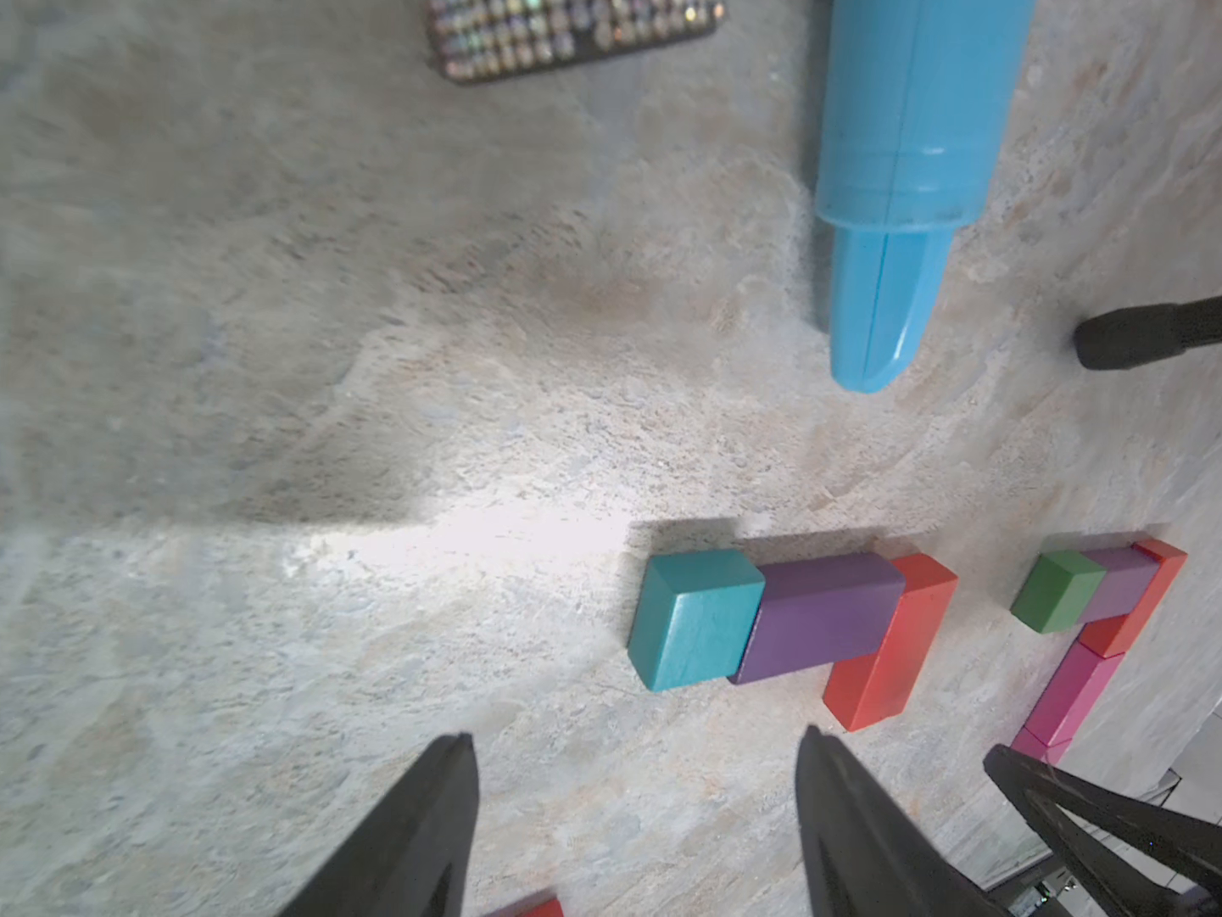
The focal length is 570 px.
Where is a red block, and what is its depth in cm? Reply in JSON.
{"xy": [868, 689], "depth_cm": 19.7}
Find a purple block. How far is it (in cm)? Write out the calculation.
Location: (828, 604)
Edges: (801, 560), (825, 664)
Apparent span = sqrt((825 - 801)^2 + (664 - 560)^2) = 107 px
True span ≈ 3.2 cm
Distance from the camera = focal length * true span / apparent span = 570 * 3.2 / 107 = 17.0 cm
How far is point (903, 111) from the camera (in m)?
0.096
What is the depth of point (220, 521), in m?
0.099
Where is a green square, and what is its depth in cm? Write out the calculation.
Location: (1061, 586)
Edges: (1036, 629), (1080, 553)
Apparent span = sqrt((1080 - 1036)^2 + (629 - 553)^2) = 88 px
True span ≈ 3.7 cm
Distance from the camera = focal length * true span / apparent span = 570 * 3.7 / 88 = 24.0 cm
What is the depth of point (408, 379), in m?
0.103
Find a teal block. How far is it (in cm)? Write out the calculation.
Location: (704, 589)
Edges: (637, 607), (750, 633)
Apparent span = sqrt((750 - 637)^2 + (633 - 607)^2) = 116 px
True span ≈ 3.1 cm
Distance from the camera = focal length * true span / apparent span = 570 * 3.1 / 116 = 15.2 cm
